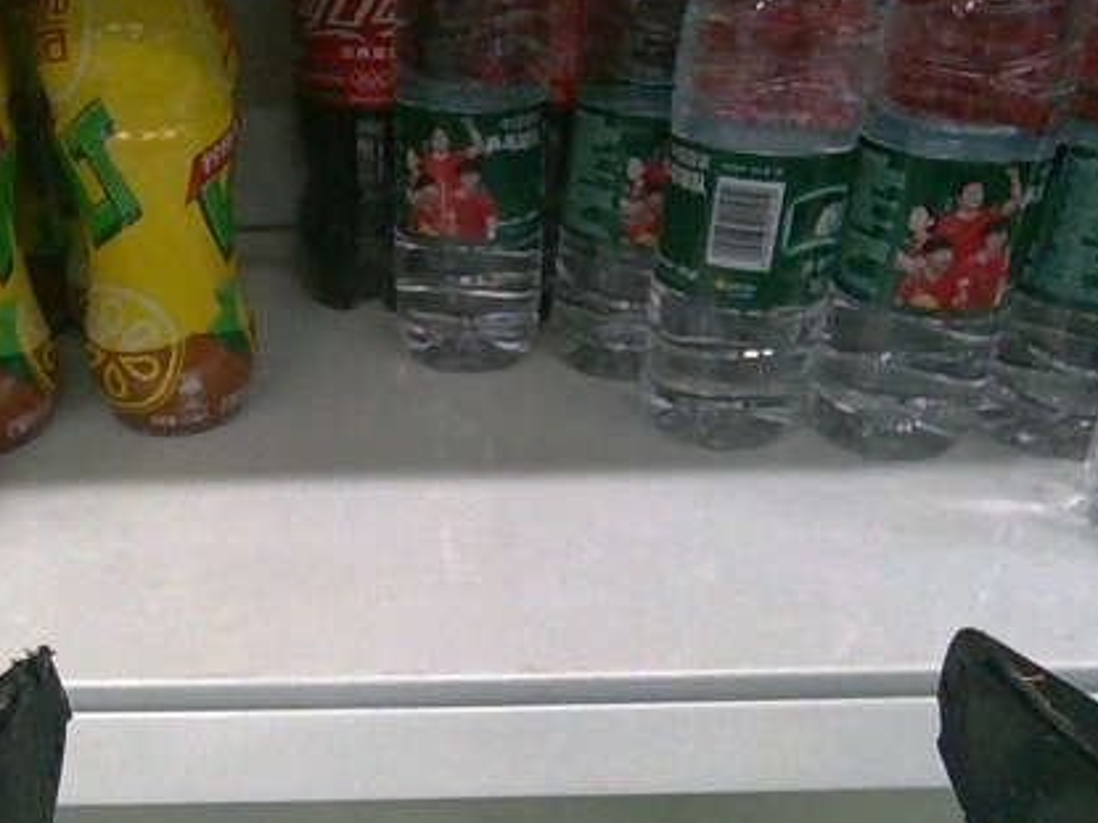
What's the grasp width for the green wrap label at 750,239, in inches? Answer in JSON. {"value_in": 2.3}
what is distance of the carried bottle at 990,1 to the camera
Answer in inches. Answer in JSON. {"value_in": 12.8}
